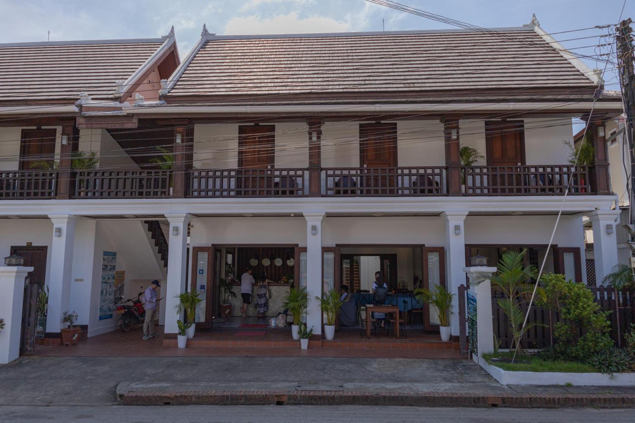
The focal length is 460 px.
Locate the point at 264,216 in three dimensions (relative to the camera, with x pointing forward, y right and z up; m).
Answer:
(13.00, -1.49, -0.13)

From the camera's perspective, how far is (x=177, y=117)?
12094 mm

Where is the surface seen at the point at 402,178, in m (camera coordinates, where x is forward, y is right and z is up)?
(12.15, 2.22, 0.86)

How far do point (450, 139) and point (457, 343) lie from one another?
514 cm

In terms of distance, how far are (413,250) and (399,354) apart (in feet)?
21.2

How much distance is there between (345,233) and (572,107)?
662cm

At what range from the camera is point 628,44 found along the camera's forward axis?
957 cm

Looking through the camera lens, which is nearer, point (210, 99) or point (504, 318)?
point (504, 318)

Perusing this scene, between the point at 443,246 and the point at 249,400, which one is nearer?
the point at 249,400

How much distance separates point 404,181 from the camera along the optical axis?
512 inches

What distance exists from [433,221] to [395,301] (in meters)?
2.60

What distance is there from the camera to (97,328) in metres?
13.7

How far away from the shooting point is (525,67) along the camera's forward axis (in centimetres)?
1323

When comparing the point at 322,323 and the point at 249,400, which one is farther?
the point at 322,323

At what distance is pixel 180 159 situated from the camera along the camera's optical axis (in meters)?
12.3

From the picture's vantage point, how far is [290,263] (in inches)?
696

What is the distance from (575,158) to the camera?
40.7 feet

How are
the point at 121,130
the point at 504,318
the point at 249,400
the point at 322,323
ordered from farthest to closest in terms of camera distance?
the point at 121,130 > the point at 322,323 > the point at 504,318 > the point at 249,400

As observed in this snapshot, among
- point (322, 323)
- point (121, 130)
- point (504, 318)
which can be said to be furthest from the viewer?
point (121, 130)

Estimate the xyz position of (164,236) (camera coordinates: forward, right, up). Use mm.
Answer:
(16484, -5439, -883)

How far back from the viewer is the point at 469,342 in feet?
33.9

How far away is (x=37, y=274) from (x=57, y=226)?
8.02ft

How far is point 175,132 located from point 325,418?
8573 millimetres
